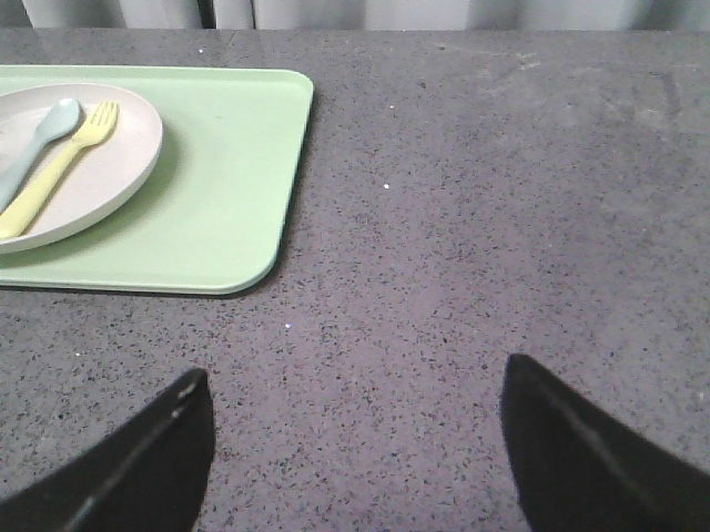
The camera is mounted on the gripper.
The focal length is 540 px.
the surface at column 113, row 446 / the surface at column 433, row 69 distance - 50.8 centimetres
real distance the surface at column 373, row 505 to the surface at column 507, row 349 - 11.7 centimetres
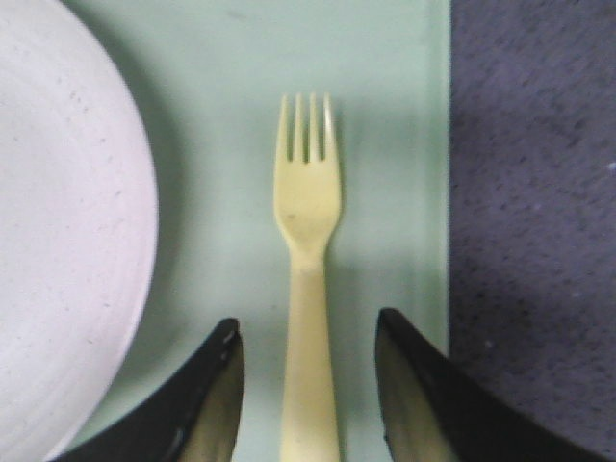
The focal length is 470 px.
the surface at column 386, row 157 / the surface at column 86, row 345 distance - 12.8 centimetres
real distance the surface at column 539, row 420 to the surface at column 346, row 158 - 12.1 centimetres
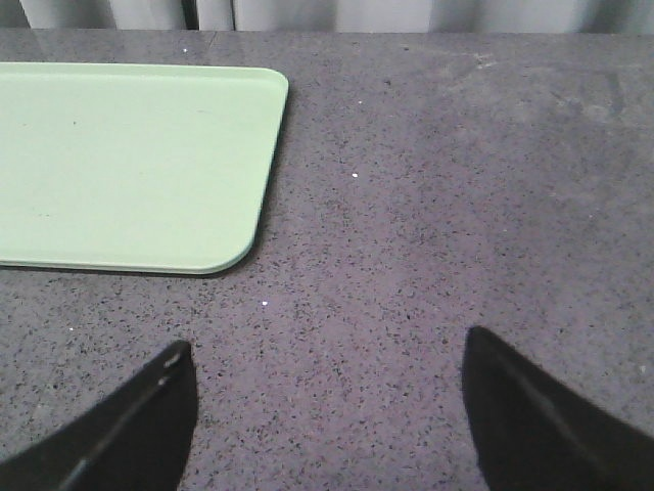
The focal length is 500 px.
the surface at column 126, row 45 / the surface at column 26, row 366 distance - 40.5 centimetres
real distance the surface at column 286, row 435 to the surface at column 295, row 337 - 6.0 centimetres
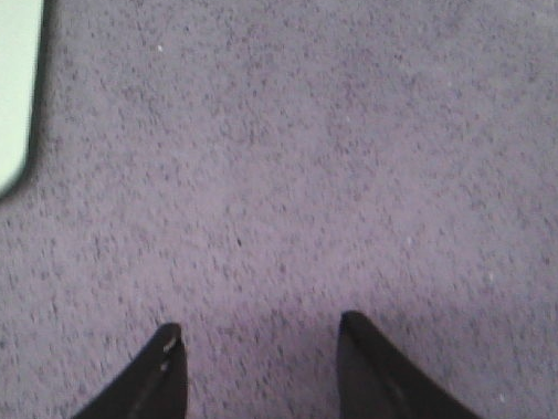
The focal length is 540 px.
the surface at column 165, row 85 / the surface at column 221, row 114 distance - 3.9 centimetres
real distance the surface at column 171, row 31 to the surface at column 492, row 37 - 21.9 centimetres
